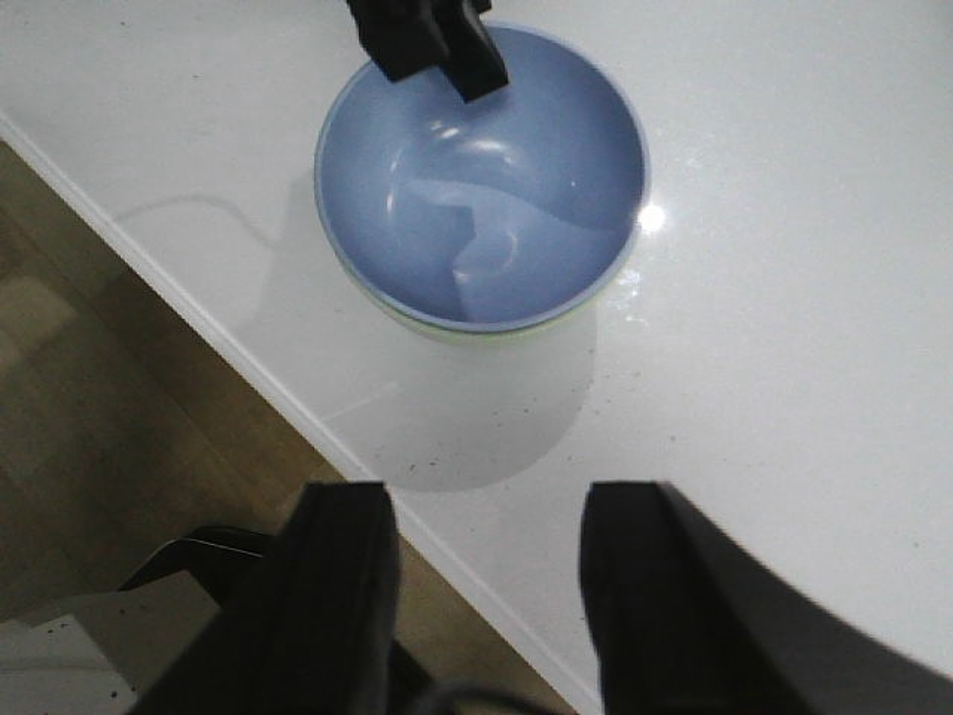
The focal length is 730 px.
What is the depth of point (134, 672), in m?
0.669
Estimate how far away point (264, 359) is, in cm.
34.7
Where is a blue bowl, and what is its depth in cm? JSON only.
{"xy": [481, 215], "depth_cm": 34.9}
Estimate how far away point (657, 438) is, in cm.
32.7
